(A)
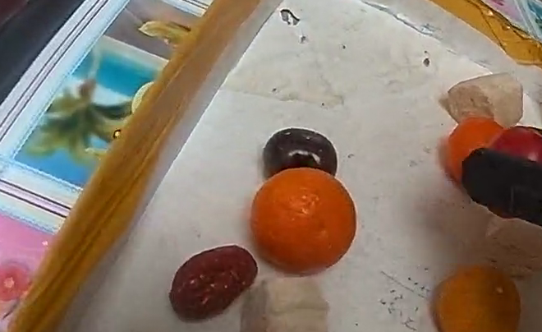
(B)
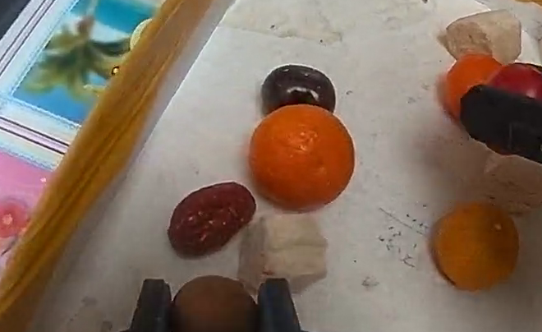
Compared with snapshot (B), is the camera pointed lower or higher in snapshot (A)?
higher
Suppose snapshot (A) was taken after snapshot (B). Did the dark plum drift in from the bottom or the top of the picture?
the top
